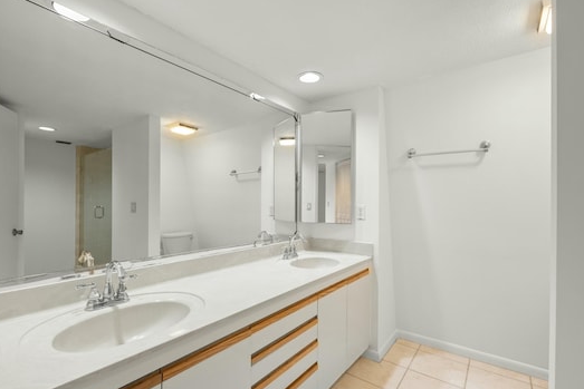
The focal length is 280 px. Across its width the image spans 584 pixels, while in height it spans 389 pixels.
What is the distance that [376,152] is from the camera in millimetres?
2326

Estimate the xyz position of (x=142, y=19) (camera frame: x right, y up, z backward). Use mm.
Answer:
(-737, 853, -1359)

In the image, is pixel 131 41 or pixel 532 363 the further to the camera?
pixel 532 363

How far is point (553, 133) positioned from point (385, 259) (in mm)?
1662

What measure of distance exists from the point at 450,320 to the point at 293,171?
175 cm

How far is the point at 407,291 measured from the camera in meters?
2.47

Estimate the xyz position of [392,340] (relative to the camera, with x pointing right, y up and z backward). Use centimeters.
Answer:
(85, -126, -243)

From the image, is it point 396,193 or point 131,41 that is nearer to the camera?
point 131,41

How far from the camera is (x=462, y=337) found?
226 centimetres

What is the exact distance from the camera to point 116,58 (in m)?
1.27

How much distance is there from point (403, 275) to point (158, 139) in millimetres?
2204

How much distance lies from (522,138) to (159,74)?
234 centimetres

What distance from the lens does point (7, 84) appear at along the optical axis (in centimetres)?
99

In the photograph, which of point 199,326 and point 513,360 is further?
point 513,360

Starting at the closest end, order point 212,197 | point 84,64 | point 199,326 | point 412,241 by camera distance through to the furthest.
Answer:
point 199,326, point 84,64, point 212,197, point 412,241

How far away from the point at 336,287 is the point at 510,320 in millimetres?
1363

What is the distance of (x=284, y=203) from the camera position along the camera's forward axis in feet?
7.82

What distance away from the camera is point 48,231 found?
43.2 inches

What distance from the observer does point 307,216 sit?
2480mm

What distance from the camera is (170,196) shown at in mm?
1533

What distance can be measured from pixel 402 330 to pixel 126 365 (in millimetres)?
2410

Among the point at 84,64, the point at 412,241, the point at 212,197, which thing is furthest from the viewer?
the point at 412,241

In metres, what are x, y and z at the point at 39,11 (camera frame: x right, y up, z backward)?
(-0.97, 0.70, -1.03)
